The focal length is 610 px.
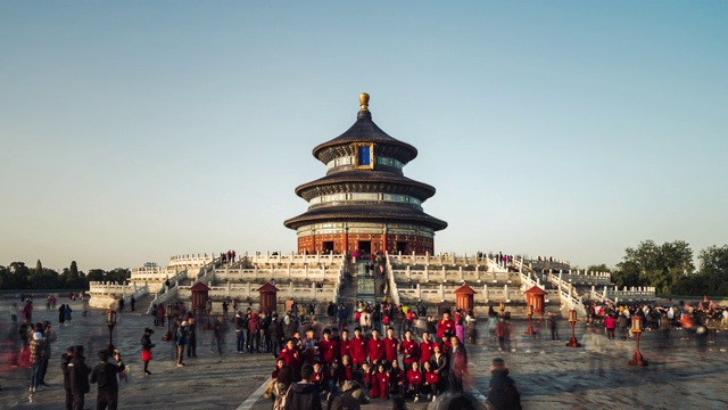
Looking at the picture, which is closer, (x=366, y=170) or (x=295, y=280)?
(x=295, y=280)

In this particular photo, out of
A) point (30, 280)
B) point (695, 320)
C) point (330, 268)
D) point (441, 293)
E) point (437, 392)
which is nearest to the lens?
point (437, 392)

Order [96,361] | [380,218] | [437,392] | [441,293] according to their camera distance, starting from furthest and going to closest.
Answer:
1. [380,218]
2. [441,293]
3. [96,361]
4. [437,392]

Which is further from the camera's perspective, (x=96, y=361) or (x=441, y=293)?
(x=441, y=293)

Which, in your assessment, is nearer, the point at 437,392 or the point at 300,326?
the point at 437,392

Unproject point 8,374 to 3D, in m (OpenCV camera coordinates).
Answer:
(-9.94, 4.72, 17.11)

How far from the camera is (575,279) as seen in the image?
148 ft

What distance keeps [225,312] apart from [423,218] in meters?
32.4

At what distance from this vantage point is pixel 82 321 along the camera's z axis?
32.4 m

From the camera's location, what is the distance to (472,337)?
77.4 feet

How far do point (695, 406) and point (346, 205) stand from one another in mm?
49468

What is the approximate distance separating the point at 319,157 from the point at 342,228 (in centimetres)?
1331

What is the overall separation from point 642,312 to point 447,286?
39.8 feet

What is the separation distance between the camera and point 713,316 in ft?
105

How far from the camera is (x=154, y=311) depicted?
34500mm

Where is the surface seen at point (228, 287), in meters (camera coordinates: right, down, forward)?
(-7.92, 4.80, 35.62)

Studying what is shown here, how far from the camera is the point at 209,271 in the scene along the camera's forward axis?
4259 centimetres

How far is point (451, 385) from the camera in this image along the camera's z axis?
12.5 m

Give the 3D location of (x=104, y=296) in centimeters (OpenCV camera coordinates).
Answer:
(-1819, 641, 4281)

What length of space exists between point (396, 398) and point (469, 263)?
39.5m

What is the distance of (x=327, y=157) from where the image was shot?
68.6 meters

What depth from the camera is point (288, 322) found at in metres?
19.6

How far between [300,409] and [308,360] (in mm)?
4431
